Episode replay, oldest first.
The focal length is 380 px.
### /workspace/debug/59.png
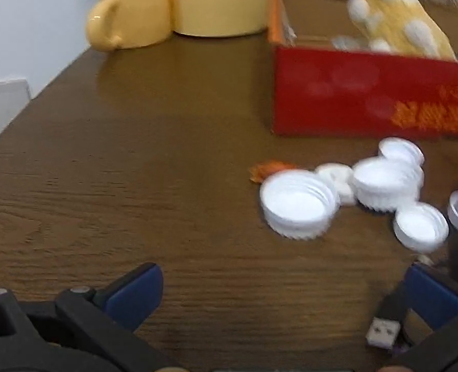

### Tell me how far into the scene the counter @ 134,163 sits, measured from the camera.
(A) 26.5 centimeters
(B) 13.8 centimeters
A

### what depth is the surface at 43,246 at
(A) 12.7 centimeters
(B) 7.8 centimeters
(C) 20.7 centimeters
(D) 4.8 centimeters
C

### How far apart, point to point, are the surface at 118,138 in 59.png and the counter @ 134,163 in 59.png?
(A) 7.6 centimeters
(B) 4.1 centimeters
B

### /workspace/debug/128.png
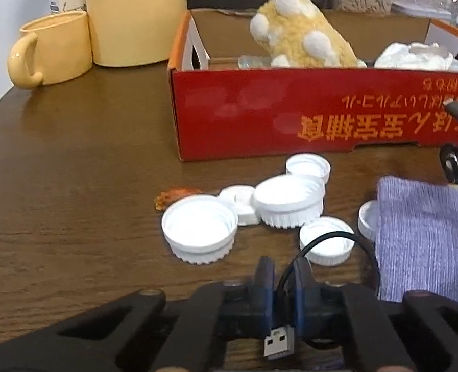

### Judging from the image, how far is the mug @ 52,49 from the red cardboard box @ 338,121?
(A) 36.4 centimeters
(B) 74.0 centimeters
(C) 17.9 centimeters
A

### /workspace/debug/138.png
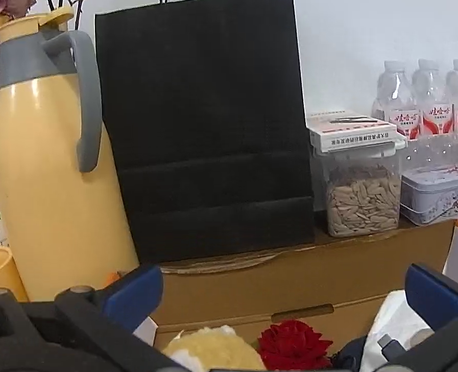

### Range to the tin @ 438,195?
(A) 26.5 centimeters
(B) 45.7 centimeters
B

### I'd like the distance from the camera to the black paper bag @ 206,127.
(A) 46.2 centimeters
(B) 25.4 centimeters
A

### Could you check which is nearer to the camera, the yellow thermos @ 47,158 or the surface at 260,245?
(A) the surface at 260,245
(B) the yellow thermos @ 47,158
B

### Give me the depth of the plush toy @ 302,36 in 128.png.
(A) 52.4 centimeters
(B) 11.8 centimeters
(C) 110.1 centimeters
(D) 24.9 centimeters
D

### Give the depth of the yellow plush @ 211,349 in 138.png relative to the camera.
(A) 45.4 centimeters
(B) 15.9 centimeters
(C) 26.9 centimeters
B

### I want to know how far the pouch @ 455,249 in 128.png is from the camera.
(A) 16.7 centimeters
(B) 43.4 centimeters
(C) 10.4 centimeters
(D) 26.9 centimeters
A

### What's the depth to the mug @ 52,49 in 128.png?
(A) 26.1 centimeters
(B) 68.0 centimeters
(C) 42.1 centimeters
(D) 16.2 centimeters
C

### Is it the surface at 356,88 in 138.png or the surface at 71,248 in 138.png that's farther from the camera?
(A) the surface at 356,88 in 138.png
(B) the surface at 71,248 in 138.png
A

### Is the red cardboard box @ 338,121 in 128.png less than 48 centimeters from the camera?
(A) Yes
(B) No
A

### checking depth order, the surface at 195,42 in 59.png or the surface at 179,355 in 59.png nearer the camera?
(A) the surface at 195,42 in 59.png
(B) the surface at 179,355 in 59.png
B

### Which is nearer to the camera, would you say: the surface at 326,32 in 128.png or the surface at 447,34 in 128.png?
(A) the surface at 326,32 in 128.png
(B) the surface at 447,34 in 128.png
A

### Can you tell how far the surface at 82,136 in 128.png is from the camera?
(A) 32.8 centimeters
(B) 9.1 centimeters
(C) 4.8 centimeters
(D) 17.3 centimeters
A

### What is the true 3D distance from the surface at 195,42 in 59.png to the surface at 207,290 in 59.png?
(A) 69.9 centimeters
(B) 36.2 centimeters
B

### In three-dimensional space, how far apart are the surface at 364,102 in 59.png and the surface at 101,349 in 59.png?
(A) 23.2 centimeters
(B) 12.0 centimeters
A

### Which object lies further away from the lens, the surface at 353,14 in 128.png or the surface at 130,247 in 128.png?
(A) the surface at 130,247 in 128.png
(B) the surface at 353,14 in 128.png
B

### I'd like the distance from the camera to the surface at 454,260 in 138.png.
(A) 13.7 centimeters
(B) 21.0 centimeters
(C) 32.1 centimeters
C

